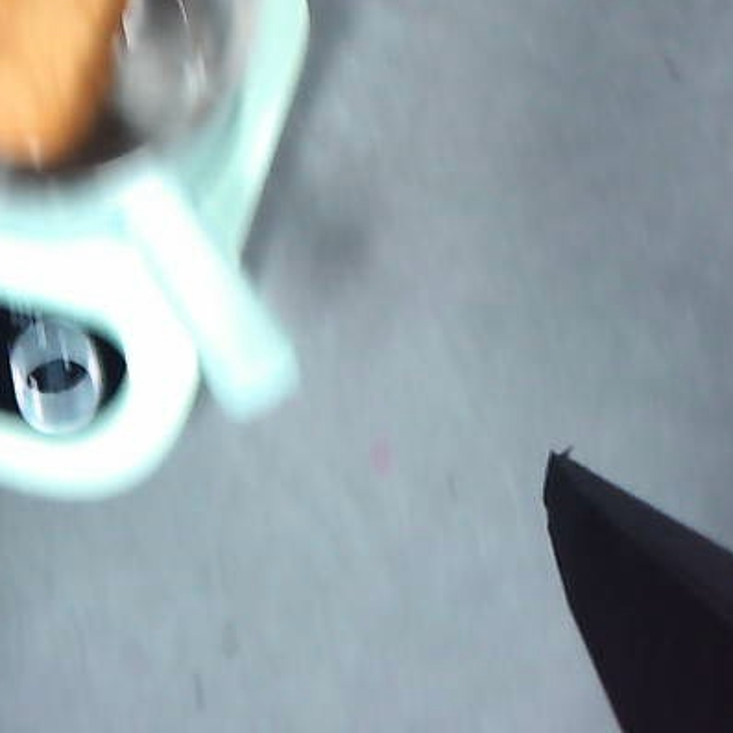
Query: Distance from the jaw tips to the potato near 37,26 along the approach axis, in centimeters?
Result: 17.4 cm.
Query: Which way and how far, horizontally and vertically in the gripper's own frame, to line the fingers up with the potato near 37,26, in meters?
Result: Left 0.073 m and up 0.053 m.
